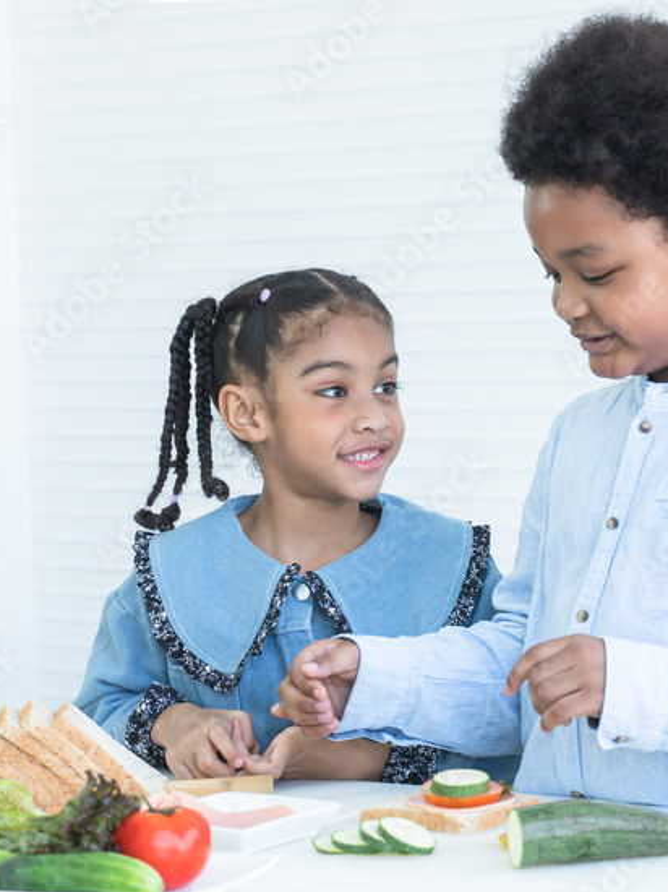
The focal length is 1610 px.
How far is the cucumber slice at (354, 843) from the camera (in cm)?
144.6
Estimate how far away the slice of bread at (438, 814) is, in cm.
152.2
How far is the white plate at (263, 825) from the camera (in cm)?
151.4
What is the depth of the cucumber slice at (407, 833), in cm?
143.3
